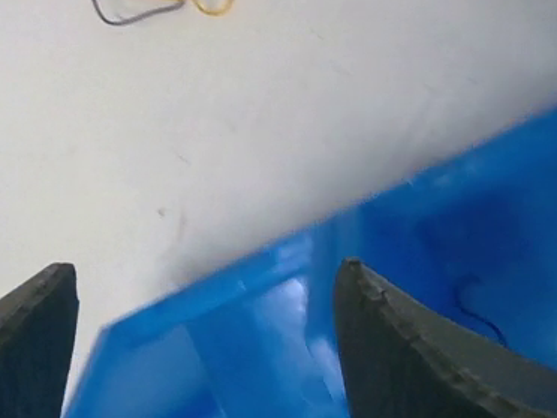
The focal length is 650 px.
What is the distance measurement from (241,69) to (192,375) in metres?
0.178

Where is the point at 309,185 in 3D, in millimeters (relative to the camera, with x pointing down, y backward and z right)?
(-13, -352, 16)

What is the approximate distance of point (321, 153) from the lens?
34.6cm

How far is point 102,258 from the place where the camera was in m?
0.416

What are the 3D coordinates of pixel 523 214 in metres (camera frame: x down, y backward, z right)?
(0.002, -0.305, 0.110)

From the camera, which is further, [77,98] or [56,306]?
[77,98]

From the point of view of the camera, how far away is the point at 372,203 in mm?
281

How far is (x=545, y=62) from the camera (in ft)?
0.979

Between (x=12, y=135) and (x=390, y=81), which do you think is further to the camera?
(x=12, y=135)

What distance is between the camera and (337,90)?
33.8 centimetres

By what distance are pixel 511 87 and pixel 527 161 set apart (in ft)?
0.198

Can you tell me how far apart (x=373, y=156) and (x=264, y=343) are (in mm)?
124

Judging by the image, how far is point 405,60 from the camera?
322 mm

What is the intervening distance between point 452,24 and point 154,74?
170 millimetres

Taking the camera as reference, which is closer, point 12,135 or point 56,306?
point 56,306

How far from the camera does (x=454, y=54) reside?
0.313 metres

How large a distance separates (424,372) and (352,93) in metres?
0.258

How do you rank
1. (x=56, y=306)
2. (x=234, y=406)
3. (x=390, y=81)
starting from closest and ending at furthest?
(x=56, y=306), (x=390, y=81), (x=234, y=406)

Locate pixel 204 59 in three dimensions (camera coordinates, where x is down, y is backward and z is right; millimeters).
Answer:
(-86, -366, -43)

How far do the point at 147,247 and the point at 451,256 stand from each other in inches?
7.18

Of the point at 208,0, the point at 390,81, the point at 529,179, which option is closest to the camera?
the point at 529,179

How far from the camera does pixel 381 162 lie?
334 mm

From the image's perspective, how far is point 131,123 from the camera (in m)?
0.392
